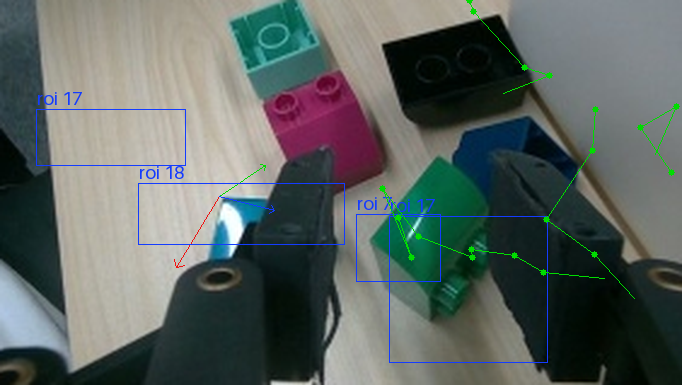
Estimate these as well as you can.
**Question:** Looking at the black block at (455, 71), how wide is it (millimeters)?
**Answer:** Roughly 47 mm

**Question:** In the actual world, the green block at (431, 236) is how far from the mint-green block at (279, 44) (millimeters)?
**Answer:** Roughly 110 mm

